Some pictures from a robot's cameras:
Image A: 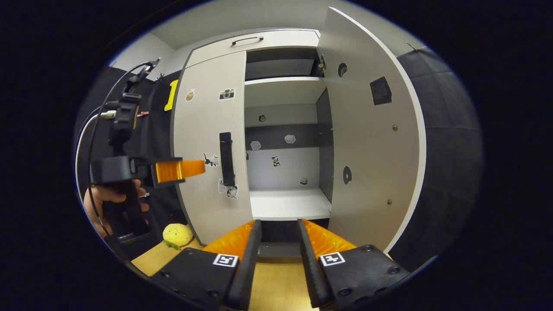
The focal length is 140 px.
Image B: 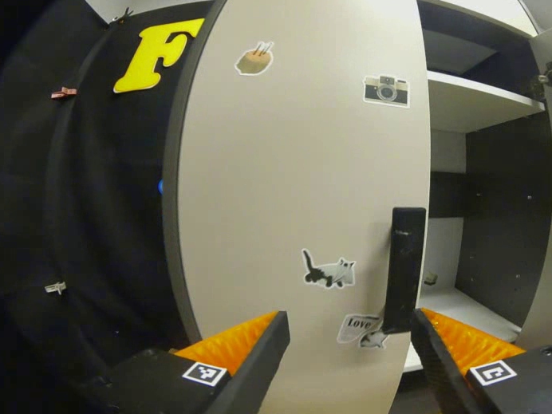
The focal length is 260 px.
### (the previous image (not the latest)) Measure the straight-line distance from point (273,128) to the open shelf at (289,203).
approx. 15.0 inches

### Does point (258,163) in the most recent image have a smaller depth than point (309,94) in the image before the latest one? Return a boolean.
true

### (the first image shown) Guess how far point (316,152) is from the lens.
approx. 24.7 inches

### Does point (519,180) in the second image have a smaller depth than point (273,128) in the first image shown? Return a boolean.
true

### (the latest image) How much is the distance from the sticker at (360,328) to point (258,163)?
approx. 8.9 inches

